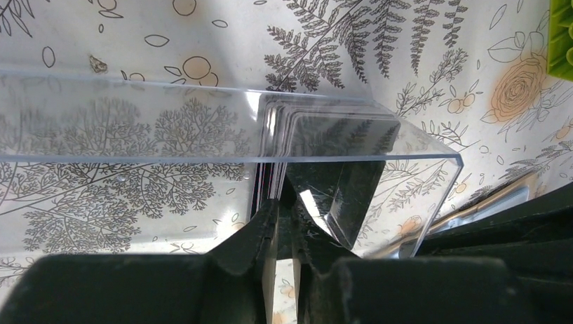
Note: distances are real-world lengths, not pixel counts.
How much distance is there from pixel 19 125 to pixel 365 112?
0.150 meters

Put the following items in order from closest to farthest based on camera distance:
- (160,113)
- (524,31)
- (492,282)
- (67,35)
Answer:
(492,282) < (67,35) < (160,113) < (524,31)

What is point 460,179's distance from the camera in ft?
0.726

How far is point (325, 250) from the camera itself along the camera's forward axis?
82mm

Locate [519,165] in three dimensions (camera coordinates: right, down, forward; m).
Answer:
(0.183, 0.003, 0.233)

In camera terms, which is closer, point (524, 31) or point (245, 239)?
point (245, 239)

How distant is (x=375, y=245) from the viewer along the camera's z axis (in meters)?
0.234

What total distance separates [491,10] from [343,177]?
115 millimetres

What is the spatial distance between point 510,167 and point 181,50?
247mm

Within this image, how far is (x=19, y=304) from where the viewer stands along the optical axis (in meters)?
0.031

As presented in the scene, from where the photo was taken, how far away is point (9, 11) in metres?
0.102

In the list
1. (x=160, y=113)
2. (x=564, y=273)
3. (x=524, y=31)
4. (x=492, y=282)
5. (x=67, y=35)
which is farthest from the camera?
(x=524, y=31)

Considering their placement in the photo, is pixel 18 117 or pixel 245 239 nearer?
pixel 245 239

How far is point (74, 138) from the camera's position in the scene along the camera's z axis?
12.3cm

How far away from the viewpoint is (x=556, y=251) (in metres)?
0.086

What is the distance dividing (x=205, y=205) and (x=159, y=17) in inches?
3.67

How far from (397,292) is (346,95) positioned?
134 mm

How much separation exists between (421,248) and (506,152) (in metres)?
0.139

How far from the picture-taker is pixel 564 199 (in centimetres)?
9.8

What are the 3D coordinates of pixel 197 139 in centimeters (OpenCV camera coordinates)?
(-4.2, -1.0, 14.3)

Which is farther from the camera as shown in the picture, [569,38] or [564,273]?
[569,38]

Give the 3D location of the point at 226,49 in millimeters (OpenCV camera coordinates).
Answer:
(-25, -47, 127)

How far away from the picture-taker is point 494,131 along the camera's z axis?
20.4 centimetres
